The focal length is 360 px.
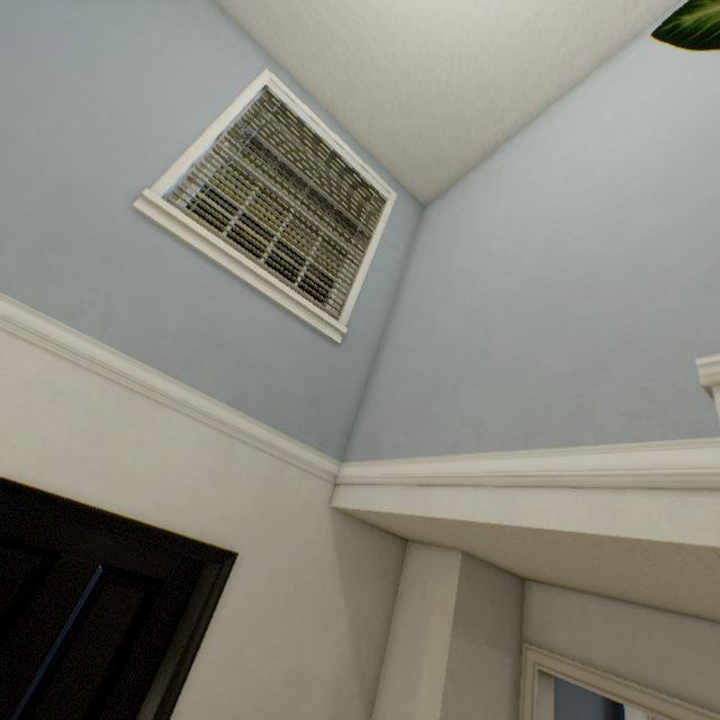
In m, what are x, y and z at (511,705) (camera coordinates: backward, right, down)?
(-1.85, 0.78, 1.78)

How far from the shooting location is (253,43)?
2.58 meters

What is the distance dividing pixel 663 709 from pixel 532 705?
0.59m

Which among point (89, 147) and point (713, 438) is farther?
point (89, 147)

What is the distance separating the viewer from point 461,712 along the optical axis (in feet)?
5.47

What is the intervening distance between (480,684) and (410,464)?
3.88 ft

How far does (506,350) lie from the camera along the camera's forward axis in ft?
5.09

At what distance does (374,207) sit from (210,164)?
1280mm

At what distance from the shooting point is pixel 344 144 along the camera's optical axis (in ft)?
9.39

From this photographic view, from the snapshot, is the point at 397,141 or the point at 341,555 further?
the point at 397,141

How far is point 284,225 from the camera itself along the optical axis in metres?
2.32

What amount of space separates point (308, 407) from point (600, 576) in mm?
1527

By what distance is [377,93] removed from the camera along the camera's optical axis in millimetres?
2639

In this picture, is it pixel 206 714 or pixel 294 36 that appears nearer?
pixel 206 714

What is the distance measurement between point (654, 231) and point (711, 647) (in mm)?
1702

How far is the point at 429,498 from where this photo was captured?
1458 millimetres

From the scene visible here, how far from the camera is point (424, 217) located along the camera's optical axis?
3170 millimetres

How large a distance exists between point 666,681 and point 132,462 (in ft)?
8.03

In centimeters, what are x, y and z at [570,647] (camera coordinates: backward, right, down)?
(-183, 107, 146)

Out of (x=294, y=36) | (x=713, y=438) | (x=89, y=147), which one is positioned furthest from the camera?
(x=294, y=36)

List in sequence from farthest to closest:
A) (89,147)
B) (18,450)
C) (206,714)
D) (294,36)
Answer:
(294,36)
(89,147)
(206,714)
(18,450)

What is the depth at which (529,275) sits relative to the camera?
1.69m

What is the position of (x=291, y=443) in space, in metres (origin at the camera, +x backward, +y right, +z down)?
(-1.96, -0.37, 0.46)
